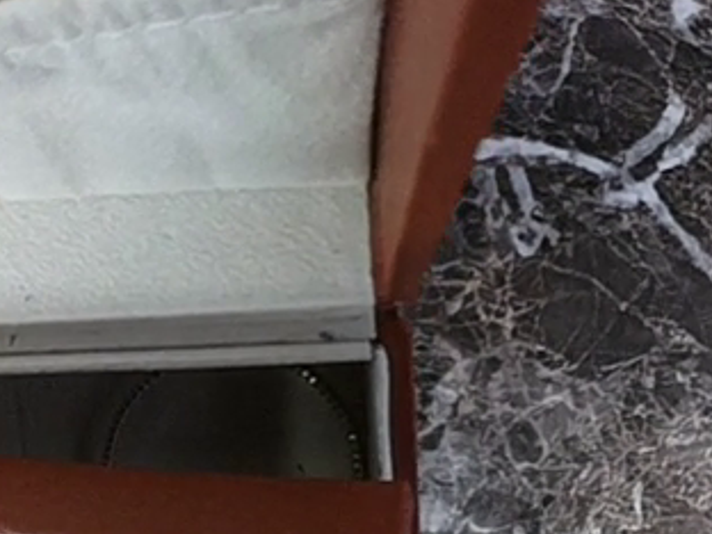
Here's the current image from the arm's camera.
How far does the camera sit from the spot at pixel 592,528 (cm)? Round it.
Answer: 18cm
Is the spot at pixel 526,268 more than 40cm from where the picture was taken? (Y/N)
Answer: N
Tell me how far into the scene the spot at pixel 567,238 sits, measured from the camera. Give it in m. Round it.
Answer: 0.17m
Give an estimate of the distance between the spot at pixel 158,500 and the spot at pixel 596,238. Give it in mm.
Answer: 123mm
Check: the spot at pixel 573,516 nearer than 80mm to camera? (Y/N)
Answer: N
